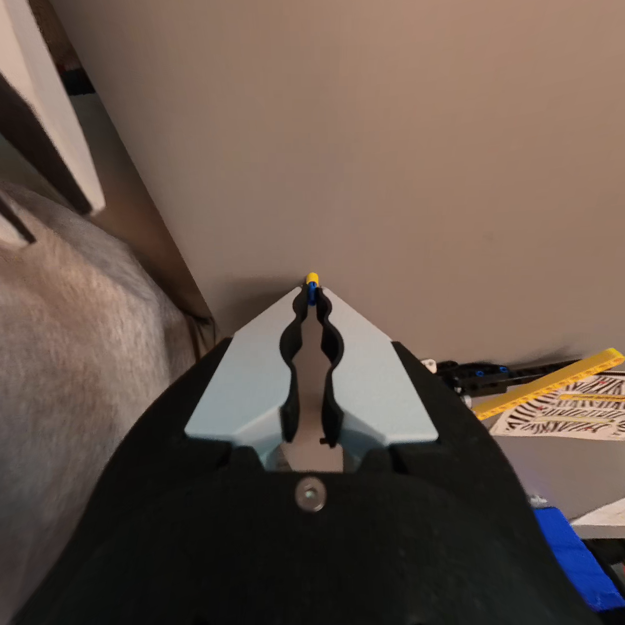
What's the distance from my viewpoint to the point at x=344, y=340 in mm? Tell me briefly.

The point at x=344, y=340 lies at roughly 94 mm from the camera.

What's the distance from my viewpoint to the point at x=337, y=79 in mm? Tell me briefly.

The point at x=337, y=79 lies at roughly 104 mm from the camera.

What's the distance from my viewpoint to the point at x=22, y=339 in mm? Tell me briefly.

The point at x=22, y=339 lies at roughly 146 mm from the camera.

